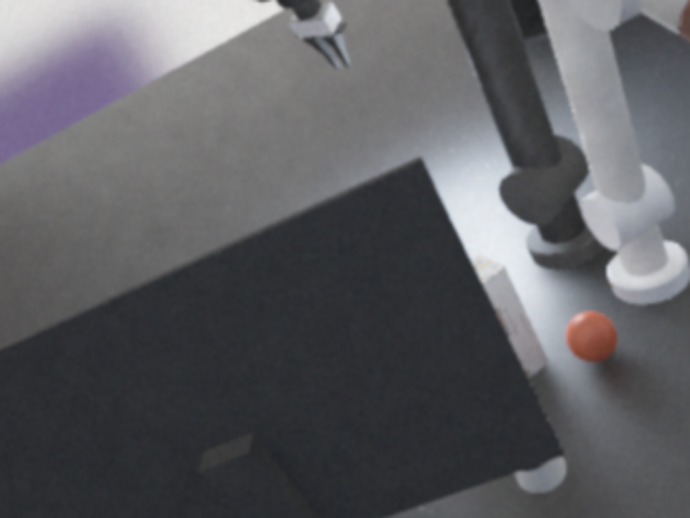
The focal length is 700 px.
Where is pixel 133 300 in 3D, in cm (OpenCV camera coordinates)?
(-18.0, 3.5, 61.2)

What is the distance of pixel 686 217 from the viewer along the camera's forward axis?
42.39 inches

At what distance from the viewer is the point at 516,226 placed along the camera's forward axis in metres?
1.292

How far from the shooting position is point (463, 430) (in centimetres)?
68.5

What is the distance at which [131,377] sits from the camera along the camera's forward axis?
65.6 cm

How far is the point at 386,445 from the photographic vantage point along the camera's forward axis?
0.696 m

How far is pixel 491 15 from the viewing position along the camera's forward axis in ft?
3.072

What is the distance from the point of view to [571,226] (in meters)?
1.104

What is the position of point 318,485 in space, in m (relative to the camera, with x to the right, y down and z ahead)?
(-0.026, 0.231, 0.725)

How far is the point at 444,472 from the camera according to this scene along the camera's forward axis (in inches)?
28.14

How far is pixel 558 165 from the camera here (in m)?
1.059
